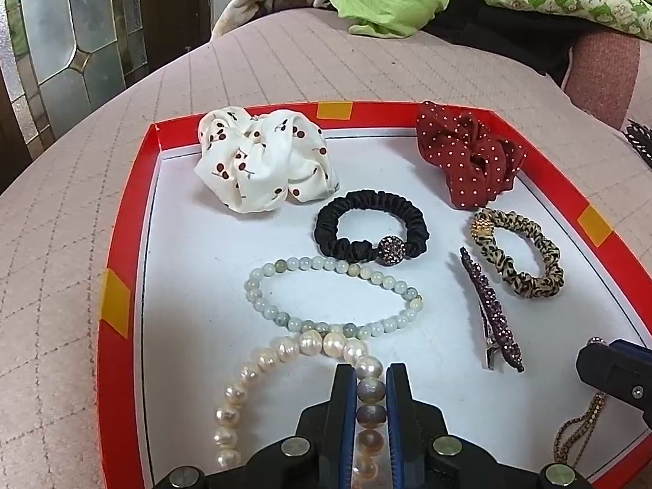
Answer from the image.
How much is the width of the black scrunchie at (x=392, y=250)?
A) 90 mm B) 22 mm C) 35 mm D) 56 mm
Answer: D
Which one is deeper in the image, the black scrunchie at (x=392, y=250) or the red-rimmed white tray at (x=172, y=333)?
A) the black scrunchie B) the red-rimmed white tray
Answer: A
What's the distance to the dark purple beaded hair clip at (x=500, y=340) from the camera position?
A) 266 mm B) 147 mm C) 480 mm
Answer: B
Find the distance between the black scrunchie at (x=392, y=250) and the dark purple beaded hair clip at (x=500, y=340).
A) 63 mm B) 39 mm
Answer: A
